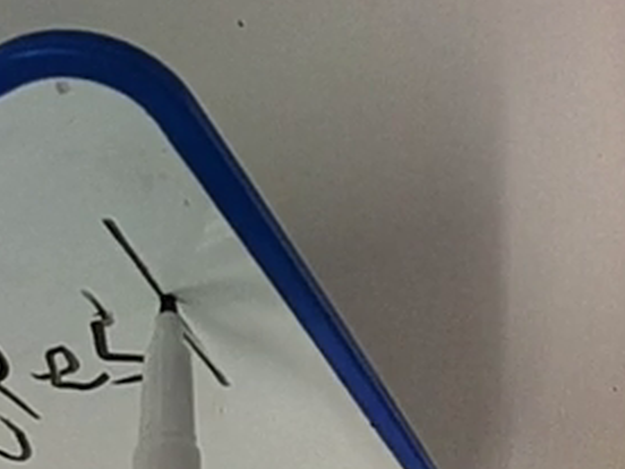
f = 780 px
Please report how much more distance separates the camera from the spot at (161, 48) than from the whiteboard near (30, 214). (Unit: inches) Number only.
12.5
Please report how much more distance separates the camera from the spot at (379, 413) than from the white marker pen near (168, 452). (Unit: inches) Number only.
2.3
Please report how much more distance separates the camera from the spot at (422, 193) than from the spot at (159, 359). (Unit: inches) Number only.
7.9
How far does the camera sit from the spot at (542, 273) (inches)? Number only.
11.5
